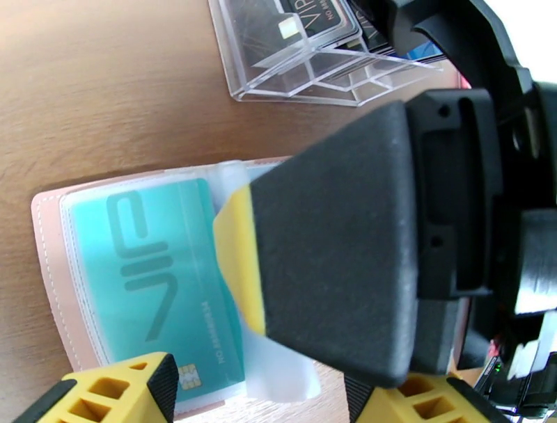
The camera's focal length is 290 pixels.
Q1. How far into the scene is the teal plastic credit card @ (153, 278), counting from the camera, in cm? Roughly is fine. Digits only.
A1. 10

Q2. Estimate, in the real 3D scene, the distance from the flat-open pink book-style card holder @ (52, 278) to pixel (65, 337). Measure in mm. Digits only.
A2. 25

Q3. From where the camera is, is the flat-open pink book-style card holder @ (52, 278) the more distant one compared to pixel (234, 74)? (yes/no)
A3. no

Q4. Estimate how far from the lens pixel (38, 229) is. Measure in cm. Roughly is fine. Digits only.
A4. 9

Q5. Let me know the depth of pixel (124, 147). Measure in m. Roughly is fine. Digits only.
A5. 0.11

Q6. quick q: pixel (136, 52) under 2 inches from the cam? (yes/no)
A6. no

